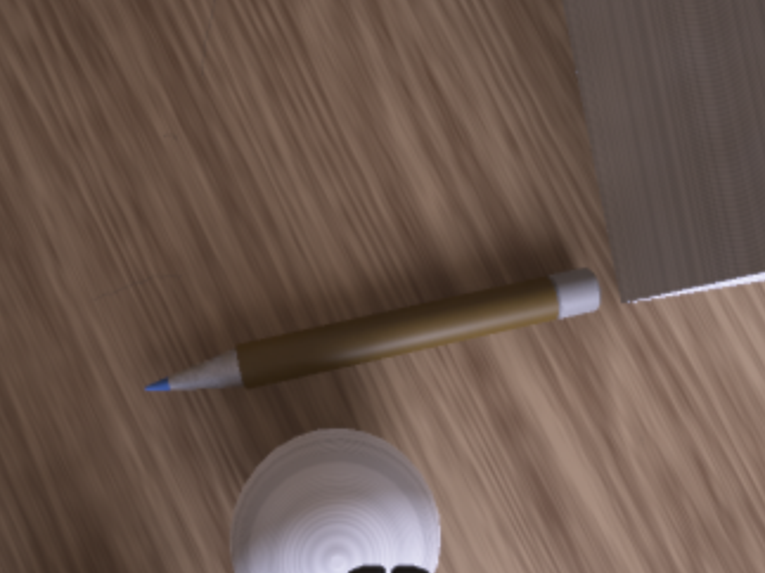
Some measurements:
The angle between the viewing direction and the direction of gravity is 8°.
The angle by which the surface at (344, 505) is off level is 26°.
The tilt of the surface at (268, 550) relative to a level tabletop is 36°.
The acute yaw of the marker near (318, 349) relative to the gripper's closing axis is 13°.
